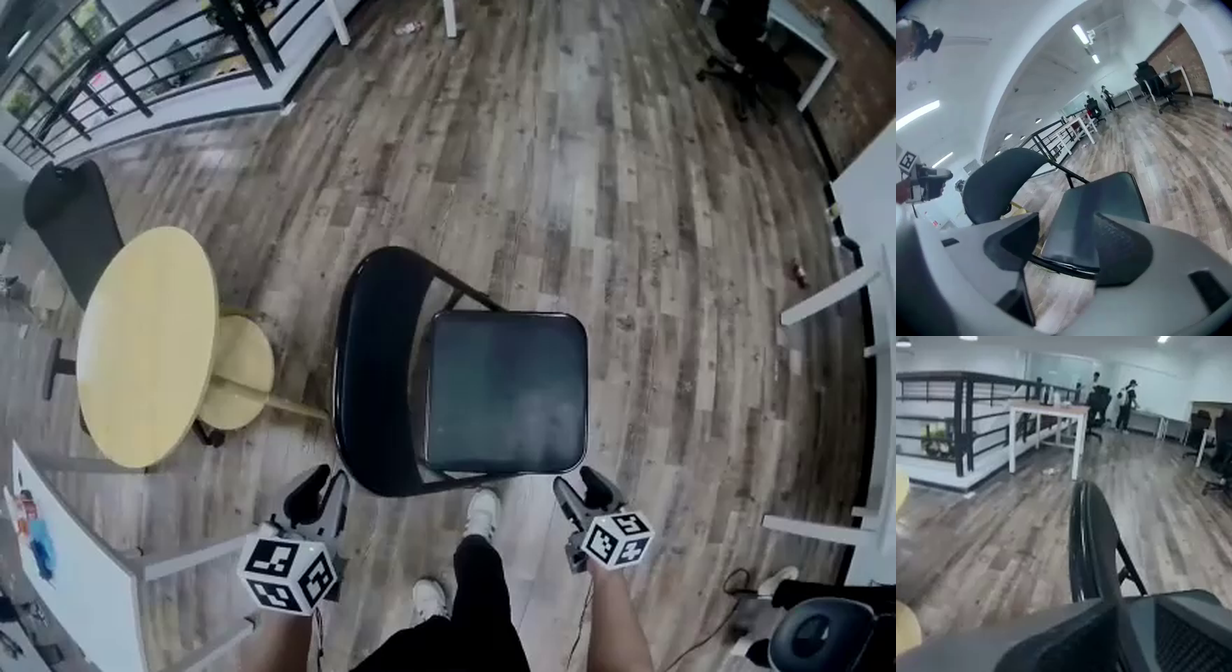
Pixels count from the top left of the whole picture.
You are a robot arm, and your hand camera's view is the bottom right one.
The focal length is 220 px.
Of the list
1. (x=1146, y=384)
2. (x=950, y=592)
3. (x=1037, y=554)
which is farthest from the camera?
(x=1146, y=384)

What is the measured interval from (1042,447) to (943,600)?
122.26 inches

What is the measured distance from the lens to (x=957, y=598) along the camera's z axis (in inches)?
42.79

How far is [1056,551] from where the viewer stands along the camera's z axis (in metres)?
1.45

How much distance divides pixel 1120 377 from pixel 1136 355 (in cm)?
81.2

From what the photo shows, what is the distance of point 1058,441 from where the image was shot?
381.8 centimetres

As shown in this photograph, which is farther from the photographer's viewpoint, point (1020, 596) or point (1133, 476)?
point (1133, 476)

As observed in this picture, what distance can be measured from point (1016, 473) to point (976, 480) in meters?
0.54

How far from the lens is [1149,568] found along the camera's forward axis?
1.31 meters

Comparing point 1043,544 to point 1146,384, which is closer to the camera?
point 1043,544

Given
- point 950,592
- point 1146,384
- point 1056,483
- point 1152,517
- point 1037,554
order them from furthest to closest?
point 1146,384 > point 1056,483 > point 1152,517 > point 1037,554 > point 950,592

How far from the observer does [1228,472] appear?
7.118ft

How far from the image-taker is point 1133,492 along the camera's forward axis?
7.868ft

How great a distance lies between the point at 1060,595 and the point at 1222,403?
520.2 centimetres

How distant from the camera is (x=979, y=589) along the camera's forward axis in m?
1.15

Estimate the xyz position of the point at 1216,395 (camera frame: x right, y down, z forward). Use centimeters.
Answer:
(353.8, -269.8, 406.3)

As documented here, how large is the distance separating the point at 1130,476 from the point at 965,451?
2.01m

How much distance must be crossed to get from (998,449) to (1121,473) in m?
1.72

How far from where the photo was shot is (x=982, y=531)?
1.60 metres

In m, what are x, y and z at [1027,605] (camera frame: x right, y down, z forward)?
(-0.194, 0.495, 1.075)

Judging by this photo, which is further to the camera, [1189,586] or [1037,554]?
[1037,554]

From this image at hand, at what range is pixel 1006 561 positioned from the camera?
134.7 centimetres

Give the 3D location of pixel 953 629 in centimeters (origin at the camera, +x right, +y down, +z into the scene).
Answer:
(-51.5, 54.4, 93.1)
